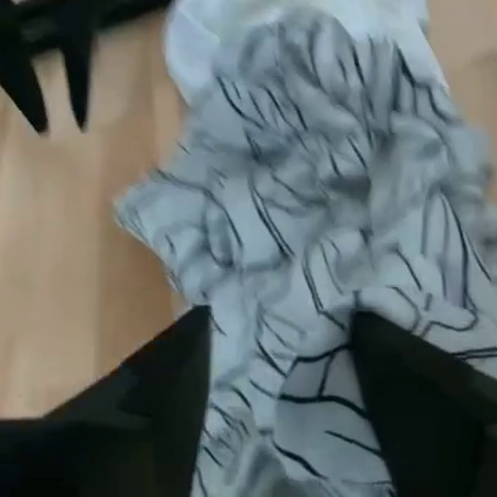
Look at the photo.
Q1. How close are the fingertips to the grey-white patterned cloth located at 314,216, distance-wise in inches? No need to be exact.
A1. 4 in

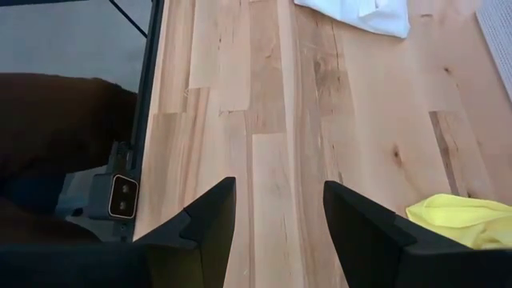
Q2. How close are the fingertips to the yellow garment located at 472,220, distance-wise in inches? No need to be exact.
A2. 11 in

